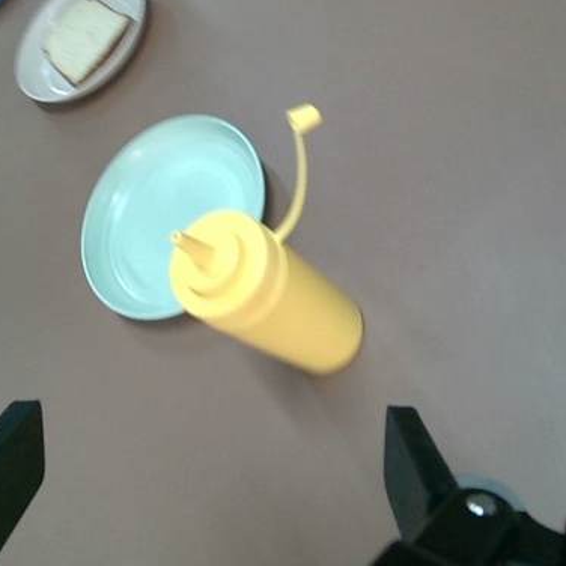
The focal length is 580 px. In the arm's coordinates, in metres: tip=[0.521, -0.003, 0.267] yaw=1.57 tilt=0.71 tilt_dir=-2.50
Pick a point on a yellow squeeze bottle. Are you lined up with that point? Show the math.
Yellow squeeze bottle: at (240, 279)
Spot straight below the gripper: (427, 446)
Error right in the image ≈ -0.049 m
Error up in the image ≈ 0.078 m
Image right, in the arm's axes = (cos(yaw), sin(yaw)) = (cos(1.57), sin(1.57)) = (0.001, 1.000)
Image up, in the arm's axes = (-sin(yaw), cos(yaw)) = (-1.000, 0.001)
Move = error right * image right + error up * image up = -0.049 * (0.001, 1.000) + 0.078 * (-1.000, 0.001) = (-0.078, -0.049) m
Goal = tip + move = (0.521, -0.003) + (-0.078, -0.049) = (0.443, -0.052) m
Length of the move = sqrt((-0.078)^2 + (-0.049)^2) = 0.092 m
Lined up (within 0.02 m)? 0.092 >= 0.02, so no
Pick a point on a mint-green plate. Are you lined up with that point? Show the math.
Mint-green plate: at (188, 167)
Spot straight below the gripper: (427, 446)
Error right in the image ≈ -0.193 m
Error up in the image ≈ 0.256 m
Image right, in the arm's axes = (cos(yaw), sin(yaw)) = (cos(1.57), sin(1.57)) = (0.001, 1.000)
Image up, in the arm's axes = (-sin(yaw), cos(yaw)) = (-1.000, 0.001)
Move = error right * image right + error up * image up = -0.193 * (0.001, 1.000) + 0.256 * (-1.000, 0.001) = (-0.256, -0.193) m
Goal = tip + move = (0.521, -0.003) + (-0.256, -0.193) = (0.265, -0.196) m
Length of the move = sqrt((-0.256)^2 + (-0.193)^2) = 0.321 m
Lined up (within 0.02 m)? 0.321 >= 0.02, so no
